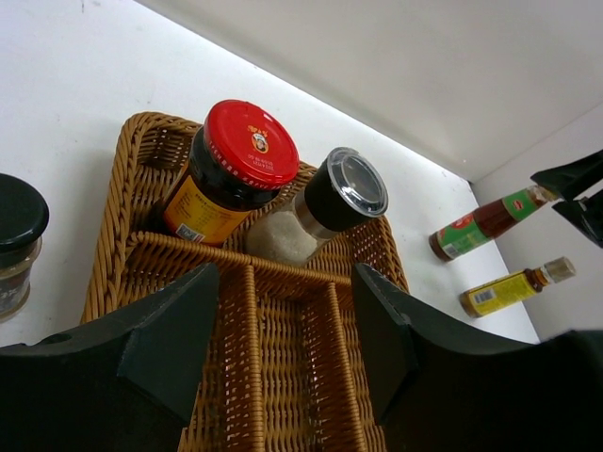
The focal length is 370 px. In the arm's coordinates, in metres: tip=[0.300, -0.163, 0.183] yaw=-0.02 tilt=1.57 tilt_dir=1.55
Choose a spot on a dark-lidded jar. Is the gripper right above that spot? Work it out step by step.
Dark-lidded jar: at (19, 231)
Spot straight below the gripper: (145, 379)
Offset right in the picture ≈ -0.095 m
Offset up in the picture ≈ 0.020 m
Picture right, in the arm's axes = (cos(yaw), sin(yaw)) = (cos(-0.02), sin(-0.02)) = (1.000, -0.020)
Picture up, in the arm's axes = (-sin(yaw), cos(yaw)) = (0.020, 1.000)
Move = offset right * picture right + offset up * picture up = -0.095 * (1.000, -0.020) + 0.020 * (0.020, 1.000) = (-0.095, 0.022) m
Target = tip + move = (0.300, -0.163) + (-0.095, 0.022) = (0.205, -0.141) m
Length of the move = sqrt((-0.095)^2 + 0.022^2) = 0.098 m
Lined up (within 0.02 m)? 0.098 >= 0.02, so no
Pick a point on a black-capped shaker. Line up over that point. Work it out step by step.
Black-capped shaker: at (330, 198)
Spot straight below the gripper: (145, 379)
Offset right in the picture ≈ 0.066 m
Offset up in the picture ≈ 0.109 m
Picture right, in the arm's axes = (cos(yaw), sin(yaw)) = (cos(-0.02), sin(-0.02)) = (1.000, -0.020)
Picture up, in the arm's axes = (-sin(yaw), cos(yaw)) = (0.020, 1.000)
Move = offset right * picture right + offset up * picture up = 0.066 * (1.000, -0.020) + 0.109 * (0.020, 1.000) = (0.068, 0.108) m
Target = tip + move = (0.300, -0.163) + (0.068, 0.108) = (0.368, -0.055) m
Length of the move = sqrt(0.068^2 + 0.108^2) = 0.128 m
Lined up to begin with (within 0.02 m)? 0.128 >= 0.02, so no
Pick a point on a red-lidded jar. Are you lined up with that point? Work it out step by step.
Red-lidded jar: at (240, 165)
Spot straight below the gripper: (145, 379)
Offset right in the picture ≈ -0.014 m (measured in the arm's xy plane; from this camera angle, the point appears right of the landing spot)
Offset up in the picture ≈ 0.081 m
Picture right, in the arm's axes = (cos(yaw), sin(yaw)) = (cos(-0.02), sin(-0.02)) = (1.000, -0.020)
Picture up, in the arm's axes = (-sin(yaw), cos(yaw)) = (0.020, 1.000)
Move = offset right * picture right + offset up * picture up = -0.014 * (1.000, -0.020) + 0.081 * (0.020, 1.000) = (-0.012, 0.081) m
Target = tip + move = (0.300, -0.163) + (-0.012, 0.081) = (0.288, -0.082) m
Length of the move = sqrt((-0.012)^2 + 0.081^2) = 0.082 m
Lined up (within 0.02 m)? 0.082 >= 0.02, so no
